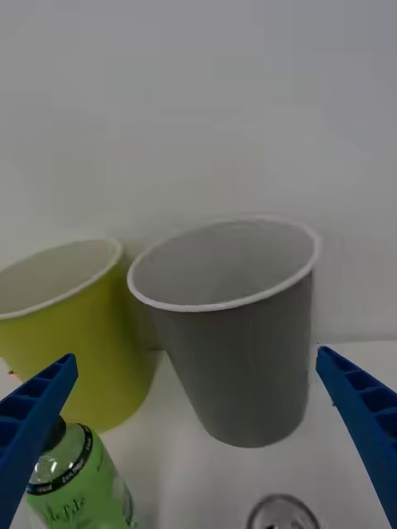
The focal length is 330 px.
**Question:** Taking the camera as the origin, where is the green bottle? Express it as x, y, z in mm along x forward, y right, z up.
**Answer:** (234, -90, -154)

